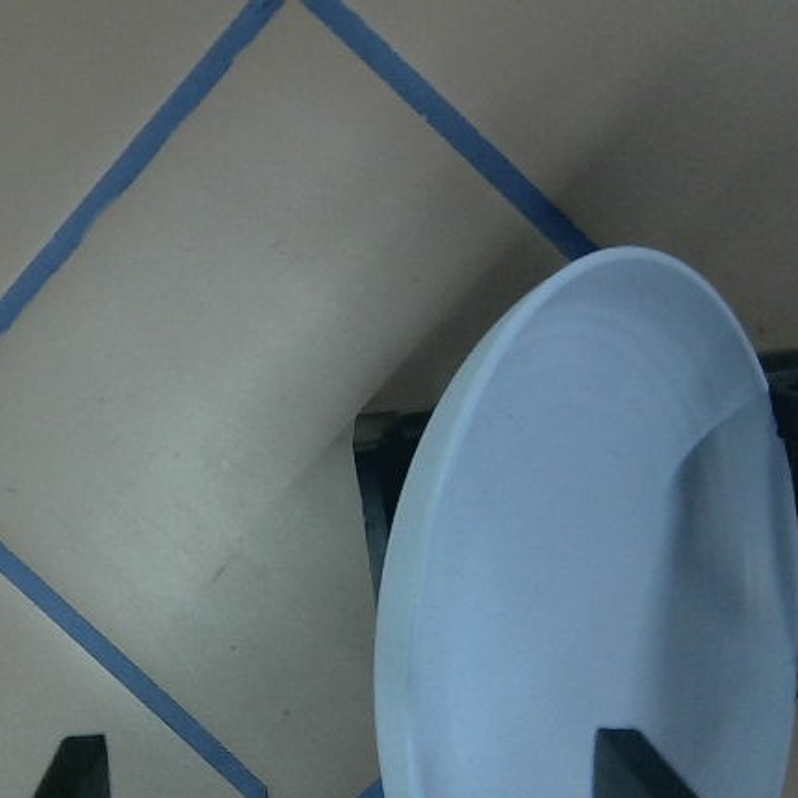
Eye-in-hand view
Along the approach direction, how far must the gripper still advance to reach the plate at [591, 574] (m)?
0.088

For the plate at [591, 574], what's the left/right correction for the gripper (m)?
0.076 right

